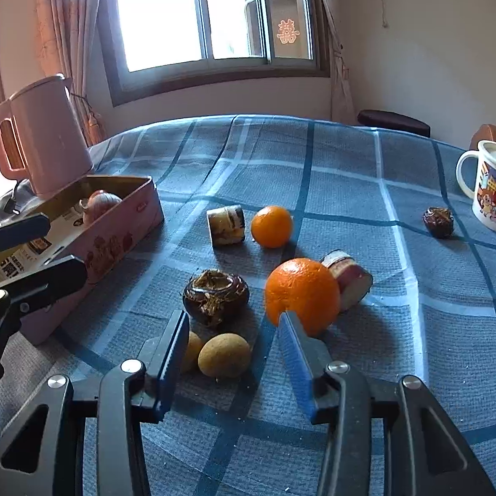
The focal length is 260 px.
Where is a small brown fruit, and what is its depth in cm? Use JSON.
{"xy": [195, 350], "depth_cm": 13.8}
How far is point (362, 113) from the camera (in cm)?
160.0
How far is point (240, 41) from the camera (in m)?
1.30
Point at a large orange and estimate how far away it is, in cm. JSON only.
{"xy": [302, 287], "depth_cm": 13.2}
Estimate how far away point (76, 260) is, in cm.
11.0
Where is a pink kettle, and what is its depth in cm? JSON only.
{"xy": [52, 148], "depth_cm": 36.2}
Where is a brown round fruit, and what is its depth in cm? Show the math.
Position in the image: (225, 353)
Opposite edges: (198, 355), (251, 355)
Span in pixels = 251 − 198 = 53 px
True span ≈ 2.8 cm
Depth = focal length × true span / span in pixels = 260 × 2.8 / 53 = 13.7 cm
